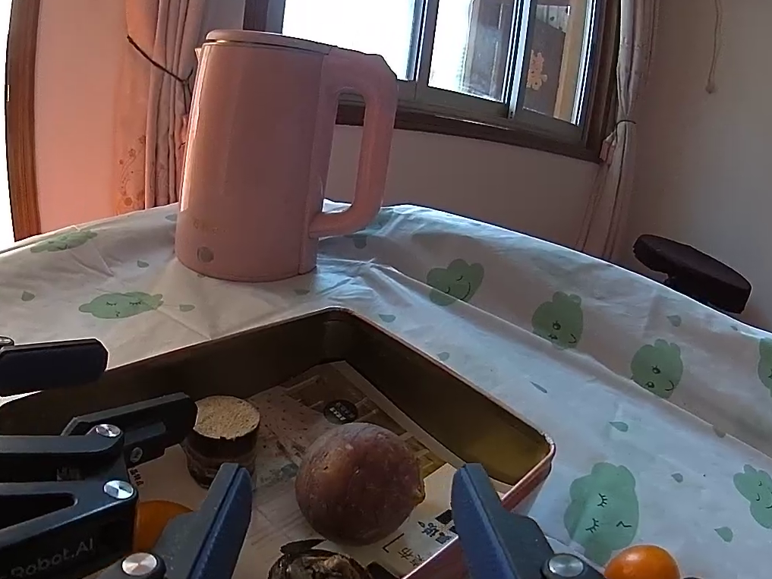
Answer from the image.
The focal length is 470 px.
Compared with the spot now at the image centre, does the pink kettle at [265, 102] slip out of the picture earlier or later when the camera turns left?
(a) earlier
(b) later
(b)
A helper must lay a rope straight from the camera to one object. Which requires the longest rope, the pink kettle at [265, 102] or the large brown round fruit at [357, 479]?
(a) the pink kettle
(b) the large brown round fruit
(a)
